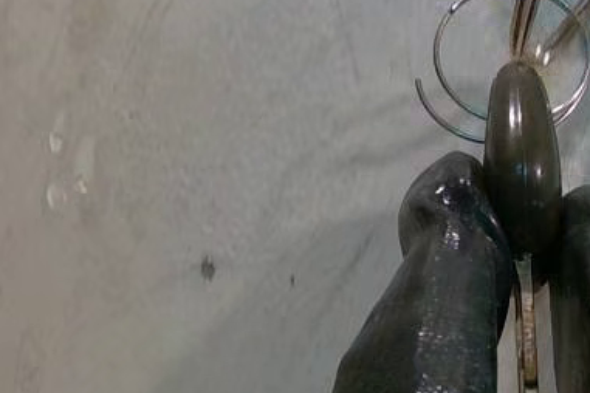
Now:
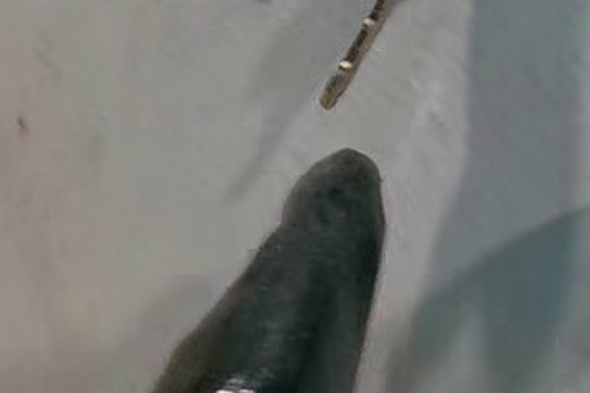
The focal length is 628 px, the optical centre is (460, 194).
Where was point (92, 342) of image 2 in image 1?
out of view
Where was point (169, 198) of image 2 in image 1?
out of view
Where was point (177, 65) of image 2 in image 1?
[119, 319]
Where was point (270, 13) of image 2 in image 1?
[213, 293]
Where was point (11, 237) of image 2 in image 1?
out of view
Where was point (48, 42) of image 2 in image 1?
out of view
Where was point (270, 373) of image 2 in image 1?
on the gripper
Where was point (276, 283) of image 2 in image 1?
on the gripper
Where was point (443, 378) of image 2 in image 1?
out of view
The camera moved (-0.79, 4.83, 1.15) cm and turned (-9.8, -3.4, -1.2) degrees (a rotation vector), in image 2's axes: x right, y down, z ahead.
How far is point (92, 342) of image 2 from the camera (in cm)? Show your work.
Match in image 1: out of view, so can't triangulate
Depth ≈ 27.0 cm
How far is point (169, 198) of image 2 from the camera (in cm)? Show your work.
Match in image 1: out of view, so can't triangulate
Depth ≈ 22.3 cm
